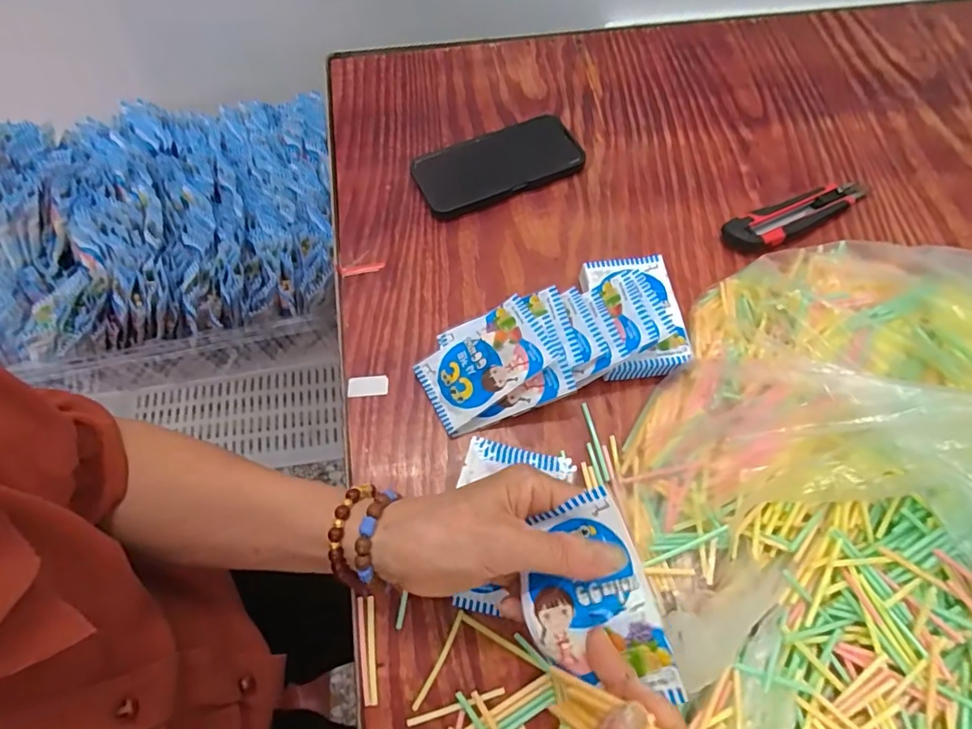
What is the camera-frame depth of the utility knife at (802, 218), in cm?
50.6
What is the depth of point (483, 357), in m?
0.41
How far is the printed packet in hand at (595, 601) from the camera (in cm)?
26.7
